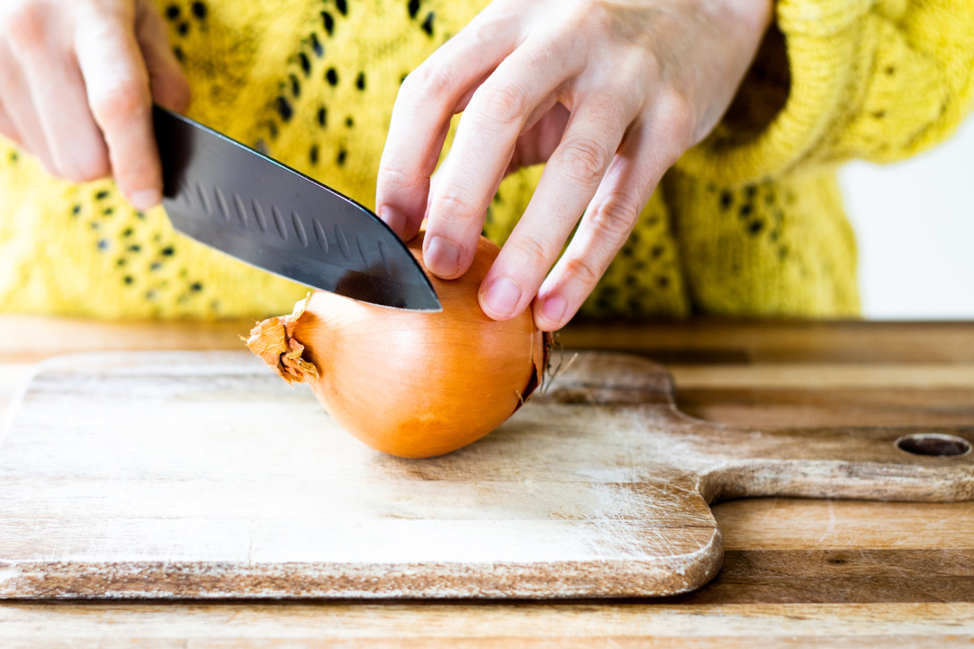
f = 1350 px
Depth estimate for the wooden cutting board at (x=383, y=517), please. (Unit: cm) Approx. 46.4 centimeters.
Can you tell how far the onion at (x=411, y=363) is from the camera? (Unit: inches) Approx. 18.3 inches.
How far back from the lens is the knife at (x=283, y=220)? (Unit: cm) Approx. 48.8 centimeters.
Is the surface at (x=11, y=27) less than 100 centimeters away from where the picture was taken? Yes.
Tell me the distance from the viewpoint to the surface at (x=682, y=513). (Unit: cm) Approx. 46.7 centimeters.
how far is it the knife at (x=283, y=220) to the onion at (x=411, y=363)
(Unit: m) Approx. 0.072 meters.
